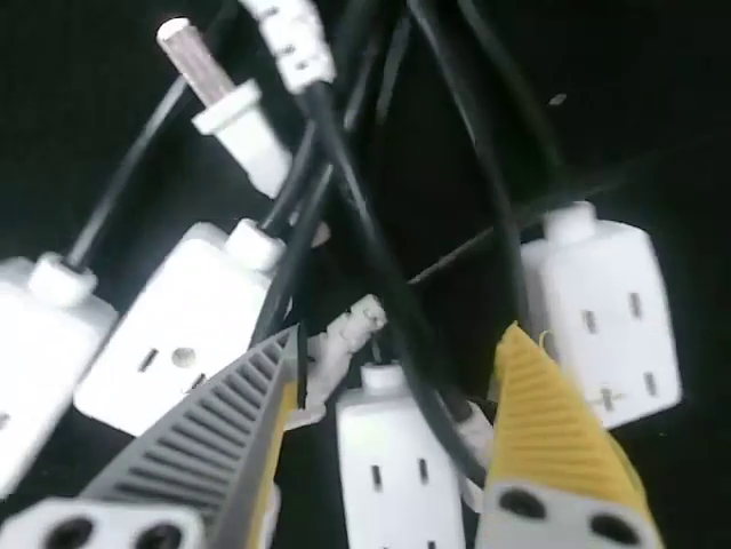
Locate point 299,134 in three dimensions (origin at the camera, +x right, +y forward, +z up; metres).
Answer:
(-0.013, 0.127, 0.032)

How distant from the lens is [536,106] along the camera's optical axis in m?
0.121

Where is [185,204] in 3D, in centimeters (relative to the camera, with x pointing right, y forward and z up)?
(-4.1, 12.9, 1.5)

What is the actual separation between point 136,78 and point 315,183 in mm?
48

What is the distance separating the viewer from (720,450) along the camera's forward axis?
0.155m

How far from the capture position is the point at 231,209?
0.427 ft

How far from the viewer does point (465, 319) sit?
140mm

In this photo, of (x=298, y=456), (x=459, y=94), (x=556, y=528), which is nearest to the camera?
(x=556, y=528)

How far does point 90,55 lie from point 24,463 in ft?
0.343

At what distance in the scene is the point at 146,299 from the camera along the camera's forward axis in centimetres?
12.5

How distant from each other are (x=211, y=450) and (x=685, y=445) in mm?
141

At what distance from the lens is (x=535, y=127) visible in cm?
12.3

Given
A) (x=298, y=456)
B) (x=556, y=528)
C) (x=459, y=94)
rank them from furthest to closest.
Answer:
(x=298, y=456) → (x=459, y=94) → (x=556, y=528)

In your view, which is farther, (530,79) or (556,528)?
(530,79)

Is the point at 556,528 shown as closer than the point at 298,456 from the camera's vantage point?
Yes

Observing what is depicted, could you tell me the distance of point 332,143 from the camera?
11.6cm

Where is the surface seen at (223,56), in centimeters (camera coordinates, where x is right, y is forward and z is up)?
(-3.0, 12.2, 4.9)

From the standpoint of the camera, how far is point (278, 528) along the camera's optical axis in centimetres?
15.5

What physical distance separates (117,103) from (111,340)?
0.056 m

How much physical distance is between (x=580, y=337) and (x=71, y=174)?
0.132m

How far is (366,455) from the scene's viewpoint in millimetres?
135

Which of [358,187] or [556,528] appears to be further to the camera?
[358,187]

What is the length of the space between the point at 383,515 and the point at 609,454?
7.3 cm
